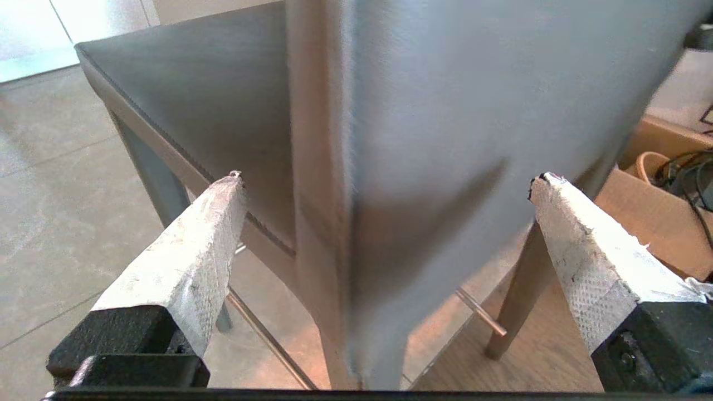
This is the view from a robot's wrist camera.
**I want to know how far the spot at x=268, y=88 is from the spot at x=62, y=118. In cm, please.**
roughly 157.6 centimeters

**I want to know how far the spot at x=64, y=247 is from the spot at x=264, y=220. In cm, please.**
roughly 105.0 centimeters

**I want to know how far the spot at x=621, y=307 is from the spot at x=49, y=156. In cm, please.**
roughly 164.4 centimeters

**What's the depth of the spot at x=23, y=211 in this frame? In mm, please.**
Estimated at 1048 millimeters.

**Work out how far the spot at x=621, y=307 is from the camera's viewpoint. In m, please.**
Somewhere near 0.085 meters.

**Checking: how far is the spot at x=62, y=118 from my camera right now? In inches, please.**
That's 56.5 inches.

